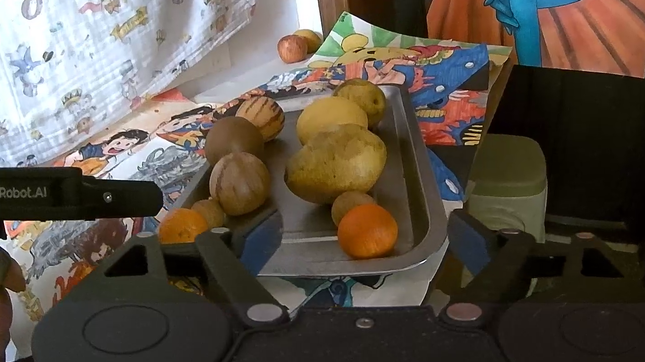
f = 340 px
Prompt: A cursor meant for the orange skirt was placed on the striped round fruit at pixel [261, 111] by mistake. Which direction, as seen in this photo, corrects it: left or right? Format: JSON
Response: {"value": "right"}

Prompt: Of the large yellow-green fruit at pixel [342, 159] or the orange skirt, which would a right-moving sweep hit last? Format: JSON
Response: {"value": "the orange skirt"}

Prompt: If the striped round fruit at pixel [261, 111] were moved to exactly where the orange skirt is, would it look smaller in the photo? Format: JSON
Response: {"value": "yes"}

